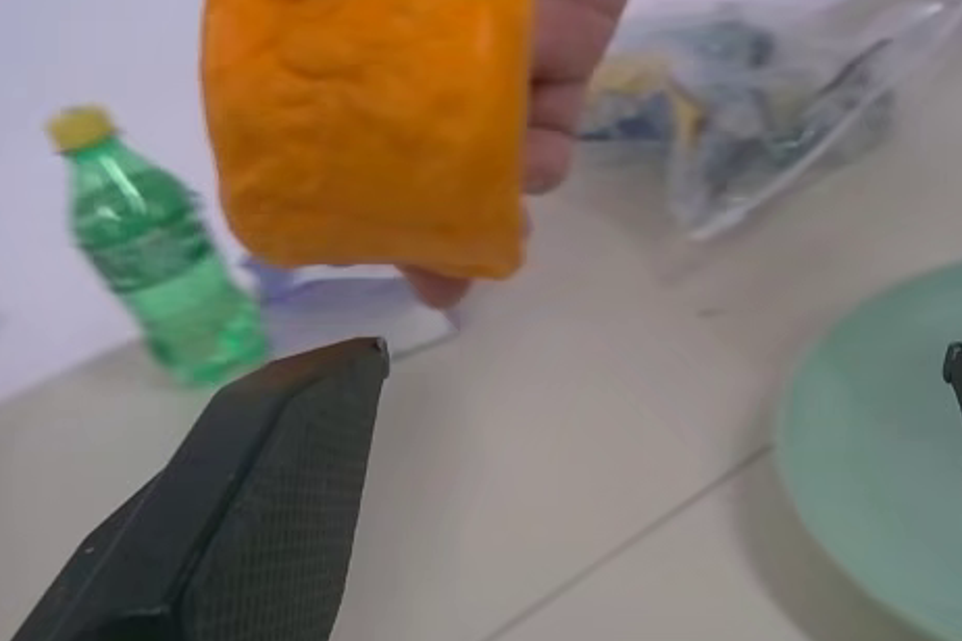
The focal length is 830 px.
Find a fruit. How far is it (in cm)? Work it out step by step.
Pixel: (377, 98)
Edge pixels: (203, 93), (526, 106)
Apparent size = sqrt((526 - 203)^2 + (106 - 93)^2) = 323 px
True size ≈ 4.7 cm
Depth = focal length * true size / apparent size = 830 * 4.7 / 323 = 12.1 cm
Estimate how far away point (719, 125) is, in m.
0.429
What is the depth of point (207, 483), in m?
0.066
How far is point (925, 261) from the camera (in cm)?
38.9
